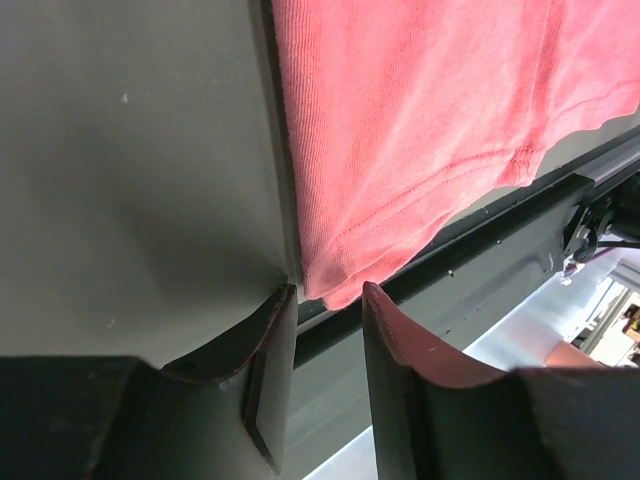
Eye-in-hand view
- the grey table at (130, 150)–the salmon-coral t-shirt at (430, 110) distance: 0.098 metres
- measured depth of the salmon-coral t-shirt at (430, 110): 0.137 metres
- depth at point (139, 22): 0.076 metres
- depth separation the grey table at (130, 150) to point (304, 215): 0.040 metres
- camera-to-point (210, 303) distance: 0.129 metres
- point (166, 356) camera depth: 0.129 metres
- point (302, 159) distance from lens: 0.114 metres
